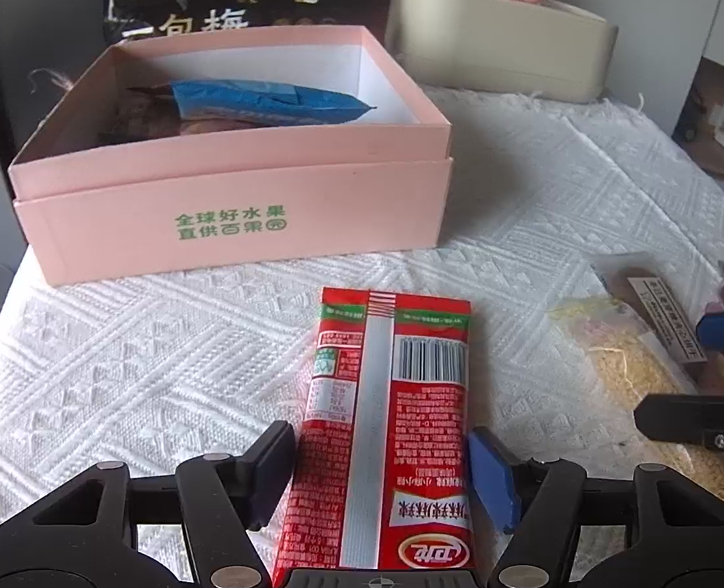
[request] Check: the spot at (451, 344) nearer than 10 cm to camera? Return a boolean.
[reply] False
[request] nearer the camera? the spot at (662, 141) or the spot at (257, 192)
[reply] The spot at (257, 192).
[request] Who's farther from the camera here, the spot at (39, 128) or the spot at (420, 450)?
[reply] The spot at (39, 128).
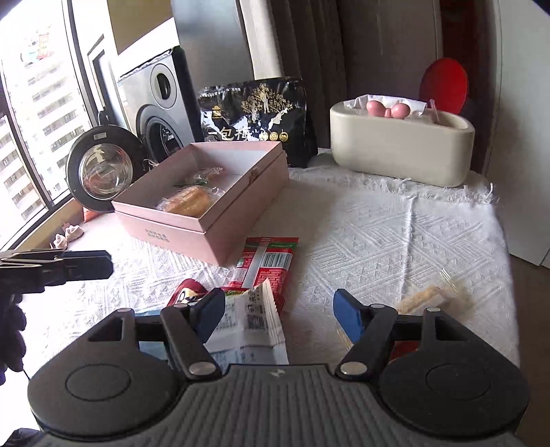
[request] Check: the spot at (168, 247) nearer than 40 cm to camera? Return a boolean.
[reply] True
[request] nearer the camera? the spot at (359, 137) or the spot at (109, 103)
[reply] The spot at (359, 137).
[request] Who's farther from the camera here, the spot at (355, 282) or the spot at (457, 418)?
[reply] The spot at (355, 282).
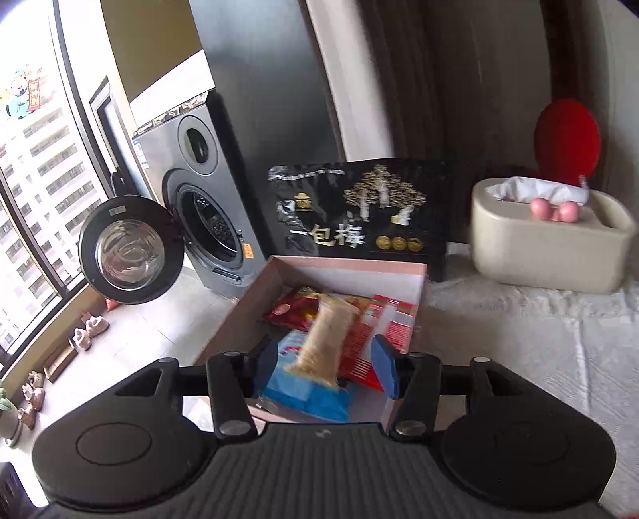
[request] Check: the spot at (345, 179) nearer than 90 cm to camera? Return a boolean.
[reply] True
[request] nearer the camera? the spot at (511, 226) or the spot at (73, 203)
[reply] The spot at (511, 226).
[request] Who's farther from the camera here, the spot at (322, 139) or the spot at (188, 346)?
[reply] The spot at (188, 346).
